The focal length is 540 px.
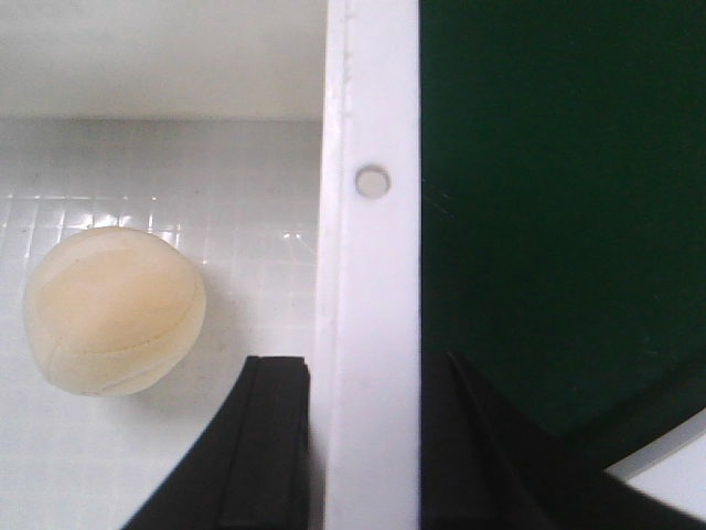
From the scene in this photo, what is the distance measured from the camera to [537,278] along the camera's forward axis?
33.6cm

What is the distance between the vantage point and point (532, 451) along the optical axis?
77 mm

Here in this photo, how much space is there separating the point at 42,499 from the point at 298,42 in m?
0.27

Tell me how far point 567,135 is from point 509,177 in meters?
0.05

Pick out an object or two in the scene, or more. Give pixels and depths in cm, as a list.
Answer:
- yellow ball [114,313]: 24.7 cm

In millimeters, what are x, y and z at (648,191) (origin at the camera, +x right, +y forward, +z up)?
(186, 346, 36)

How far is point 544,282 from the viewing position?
0.34 m

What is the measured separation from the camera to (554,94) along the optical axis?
1.274 feet

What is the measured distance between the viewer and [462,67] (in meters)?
0.39

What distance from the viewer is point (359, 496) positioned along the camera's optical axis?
8.0 cm

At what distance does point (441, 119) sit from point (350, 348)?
1.006 ft

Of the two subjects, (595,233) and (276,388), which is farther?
(595,233)

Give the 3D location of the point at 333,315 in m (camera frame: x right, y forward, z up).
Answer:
(-0.003, 0.093, -0.011)

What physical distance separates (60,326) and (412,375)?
0.682 feet

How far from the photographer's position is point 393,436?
85 millimetres

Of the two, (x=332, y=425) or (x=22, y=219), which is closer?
(x=332, y=425)

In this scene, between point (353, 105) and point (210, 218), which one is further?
point (210, 218)

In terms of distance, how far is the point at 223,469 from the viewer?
0.08 metres
